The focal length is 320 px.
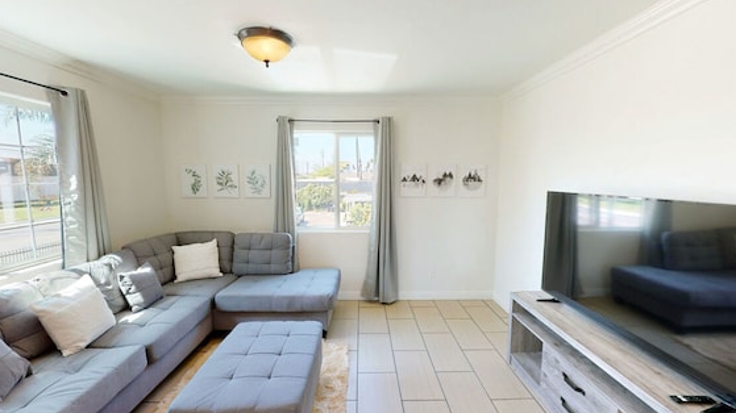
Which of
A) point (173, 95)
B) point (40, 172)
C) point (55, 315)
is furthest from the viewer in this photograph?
point (173, 95)

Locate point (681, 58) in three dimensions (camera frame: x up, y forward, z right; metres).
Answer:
(0.76, 1.71, 1.62)

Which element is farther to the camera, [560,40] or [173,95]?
[173,95]

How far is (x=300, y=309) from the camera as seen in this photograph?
288 centimetres

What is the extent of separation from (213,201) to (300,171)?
1094mm

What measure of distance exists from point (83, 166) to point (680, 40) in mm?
4006

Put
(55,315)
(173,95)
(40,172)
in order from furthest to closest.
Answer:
(173,95), (40,172), (55,315)

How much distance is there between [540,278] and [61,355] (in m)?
3.54

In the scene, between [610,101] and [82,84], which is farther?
[82,84]

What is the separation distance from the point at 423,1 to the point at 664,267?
70.9 inches

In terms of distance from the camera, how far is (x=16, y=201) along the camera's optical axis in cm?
232

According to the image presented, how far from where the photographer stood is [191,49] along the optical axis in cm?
235

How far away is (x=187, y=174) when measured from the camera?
3.80 m

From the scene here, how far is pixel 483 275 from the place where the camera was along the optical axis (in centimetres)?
397

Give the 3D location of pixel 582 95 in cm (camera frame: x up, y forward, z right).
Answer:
(82, 243, 159)

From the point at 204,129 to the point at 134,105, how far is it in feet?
2.22

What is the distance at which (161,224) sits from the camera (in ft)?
12.2

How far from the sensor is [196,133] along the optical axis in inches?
148

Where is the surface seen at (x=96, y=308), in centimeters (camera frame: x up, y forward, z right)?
(-67, 210, -178)

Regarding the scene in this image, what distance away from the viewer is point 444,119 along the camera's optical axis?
149 inches

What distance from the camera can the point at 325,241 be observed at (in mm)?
3904

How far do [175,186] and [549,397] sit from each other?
413cm

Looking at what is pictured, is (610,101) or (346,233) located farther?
(346,233)
